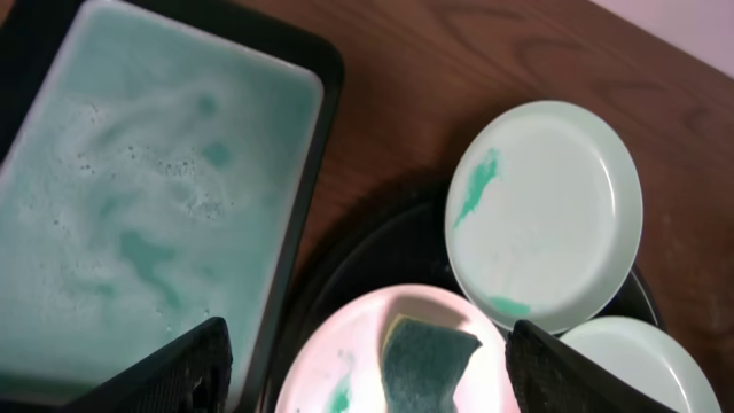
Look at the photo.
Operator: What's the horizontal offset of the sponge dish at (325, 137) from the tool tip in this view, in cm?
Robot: 3.3cm left, roughly.
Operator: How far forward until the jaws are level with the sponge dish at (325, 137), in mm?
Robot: Still 202mm.
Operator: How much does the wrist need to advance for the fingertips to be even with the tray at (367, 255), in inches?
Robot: Looks like 6.5in.
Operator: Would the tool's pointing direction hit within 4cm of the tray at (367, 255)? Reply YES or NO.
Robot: NO.
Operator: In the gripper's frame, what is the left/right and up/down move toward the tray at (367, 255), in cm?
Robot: Move the gripper 0.1cm left and 8.2cm down.
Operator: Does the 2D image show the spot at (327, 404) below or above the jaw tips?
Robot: The spot at (327, 404) appears below the jaw tips in the 2D image.
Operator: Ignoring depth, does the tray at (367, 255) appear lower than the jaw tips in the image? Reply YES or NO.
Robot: NO.
